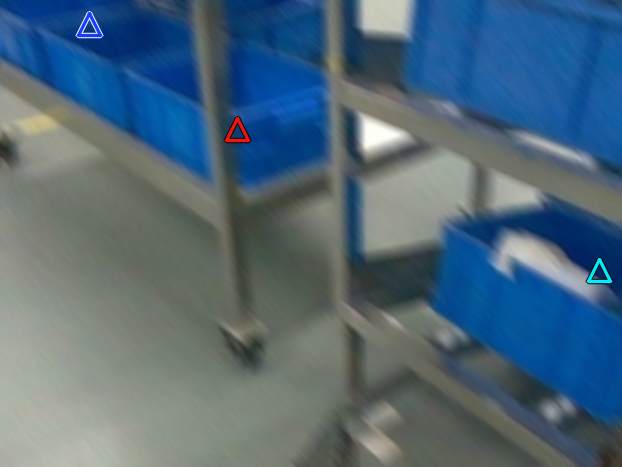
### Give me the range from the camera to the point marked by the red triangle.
Along the camera's viewing axis, the point marked by the red triangle is 1.51 meters out.

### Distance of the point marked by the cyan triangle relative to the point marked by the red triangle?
Between the point marked by the red triangle and the point marked by the cyan triangle, the distance is 0.73 meters.

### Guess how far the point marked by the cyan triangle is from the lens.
From where the picture was taken, the point marked by the cyan triangle is about 1.41 meters away.

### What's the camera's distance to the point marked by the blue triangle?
The z-distance from the camera to the point marked by the blue triangle is 2.20 meters.

